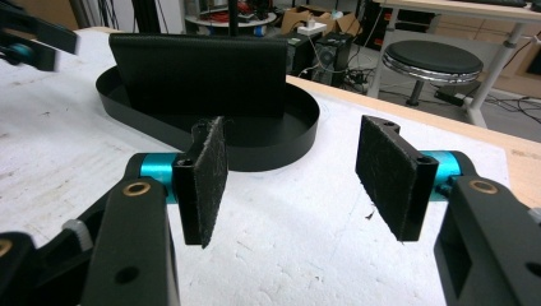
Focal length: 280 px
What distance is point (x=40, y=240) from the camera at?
about 20.0 cm

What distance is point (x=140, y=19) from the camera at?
about 131.1 cm

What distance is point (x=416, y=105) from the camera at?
about 108.2 cm

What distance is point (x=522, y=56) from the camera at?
about 188.5 cm

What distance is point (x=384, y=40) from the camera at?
about 156.4 cm

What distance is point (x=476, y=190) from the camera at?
about 6.9 cm

